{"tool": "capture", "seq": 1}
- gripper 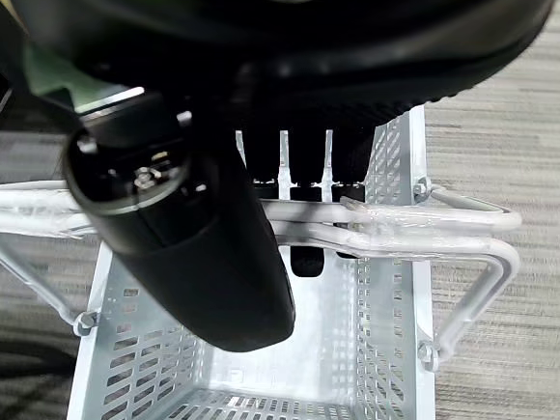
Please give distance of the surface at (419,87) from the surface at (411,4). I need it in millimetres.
17 mm
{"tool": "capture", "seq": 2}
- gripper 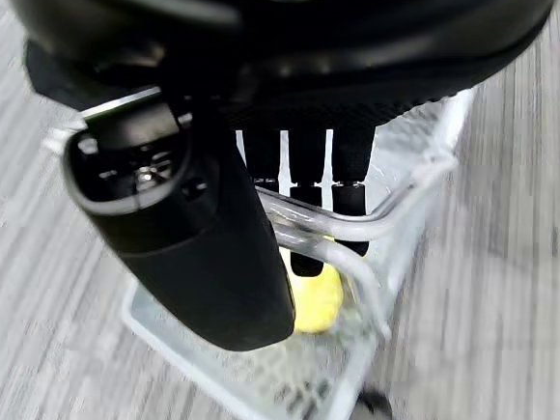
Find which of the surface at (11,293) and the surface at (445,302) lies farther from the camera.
The surface at (11,293)
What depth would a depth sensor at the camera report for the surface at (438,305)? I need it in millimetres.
588 mm
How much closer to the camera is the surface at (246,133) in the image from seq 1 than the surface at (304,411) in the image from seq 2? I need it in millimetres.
171 mm
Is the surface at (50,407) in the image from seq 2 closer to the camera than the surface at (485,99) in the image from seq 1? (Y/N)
Y
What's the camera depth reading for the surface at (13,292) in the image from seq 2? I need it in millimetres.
797 mm
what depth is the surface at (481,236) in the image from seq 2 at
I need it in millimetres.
618 mm
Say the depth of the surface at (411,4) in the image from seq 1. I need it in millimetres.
49 mm
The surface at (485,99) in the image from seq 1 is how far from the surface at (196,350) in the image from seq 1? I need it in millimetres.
942 mm
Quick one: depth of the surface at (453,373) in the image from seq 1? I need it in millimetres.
545 mm
